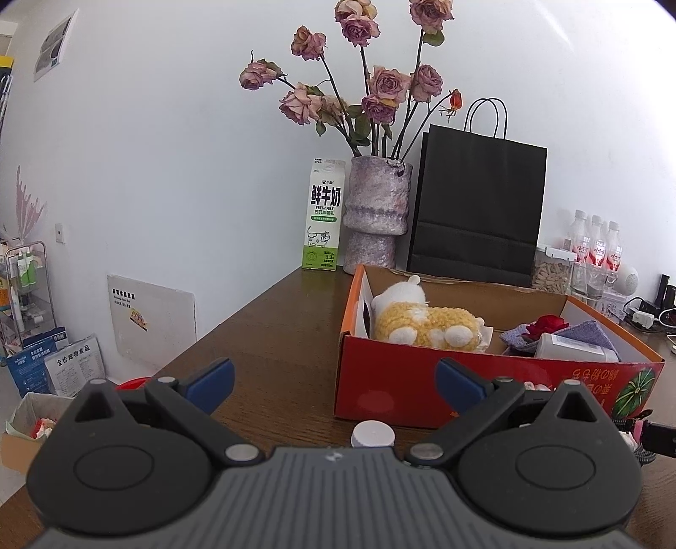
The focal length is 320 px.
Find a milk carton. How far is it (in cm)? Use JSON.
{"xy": [327, 178], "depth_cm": 60.9}
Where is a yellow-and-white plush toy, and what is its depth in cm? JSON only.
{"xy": [404, 317], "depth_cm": 28.0}
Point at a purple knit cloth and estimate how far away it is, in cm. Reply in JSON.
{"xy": [587, 332], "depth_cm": 21.3}
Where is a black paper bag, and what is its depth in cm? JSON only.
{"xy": [477, 214], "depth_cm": 55.2}
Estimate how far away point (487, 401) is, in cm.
7.9
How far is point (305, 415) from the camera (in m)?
0.223
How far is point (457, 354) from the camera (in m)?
0.188
